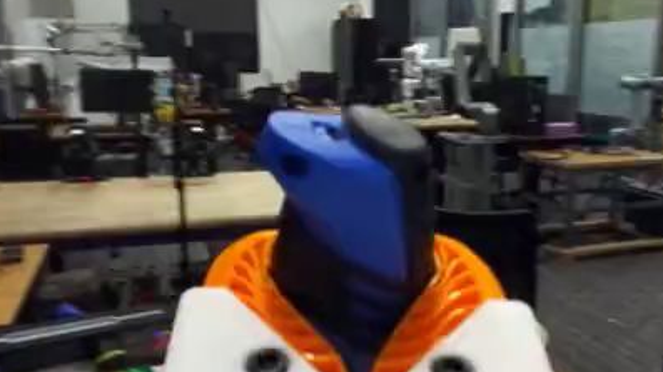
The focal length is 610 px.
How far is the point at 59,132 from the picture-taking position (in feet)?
11.703

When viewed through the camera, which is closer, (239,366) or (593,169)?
(239,366)

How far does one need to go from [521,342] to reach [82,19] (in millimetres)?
6785

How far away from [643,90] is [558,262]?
213.7cm

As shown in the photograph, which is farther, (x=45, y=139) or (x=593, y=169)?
(x=593, y=169)

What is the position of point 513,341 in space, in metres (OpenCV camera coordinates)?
(0.043, 0.037, 0.144)

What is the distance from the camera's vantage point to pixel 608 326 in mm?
3181

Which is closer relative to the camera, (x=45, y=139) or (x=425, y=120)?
(x=45, y=139)

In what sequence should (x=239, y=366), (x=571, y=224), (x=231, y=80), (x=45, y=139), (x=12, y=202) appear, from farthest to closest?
(x=231, y=80) > (x=571, y=224) > (x=45, y=139) > (x=12, y=202) > (x=239, y=366)

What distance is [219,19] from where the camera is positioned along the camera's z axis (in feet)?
21.431

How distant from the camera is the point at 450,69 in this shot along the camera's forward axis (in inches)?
208.62

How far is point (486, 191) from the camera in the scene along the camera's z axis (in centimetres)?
438.0

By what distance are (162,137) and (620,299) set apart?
3282 millimetres

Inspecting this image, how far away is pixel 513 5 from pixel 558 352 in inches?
189.72

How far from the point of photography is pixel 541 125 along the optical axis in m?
4.844

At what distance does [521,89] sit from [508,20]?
2016mm

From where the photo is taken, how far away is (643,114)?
210.46 inches

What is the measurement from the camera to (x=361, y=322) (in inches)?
6.63

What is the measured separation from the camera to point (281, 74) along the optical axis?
727.3cm

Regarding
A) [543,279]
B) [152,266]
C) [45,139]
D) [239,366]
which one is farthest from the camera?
[543,279]

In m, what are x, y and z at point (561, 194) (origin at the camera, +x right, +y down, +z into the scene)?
(1.844, 0.068, 4.837)

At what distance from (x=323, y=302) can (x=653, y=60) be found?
21.056ft

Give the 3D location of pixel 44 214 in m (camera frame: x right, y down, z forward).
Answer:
(-1.068, 0.107, 2.298)
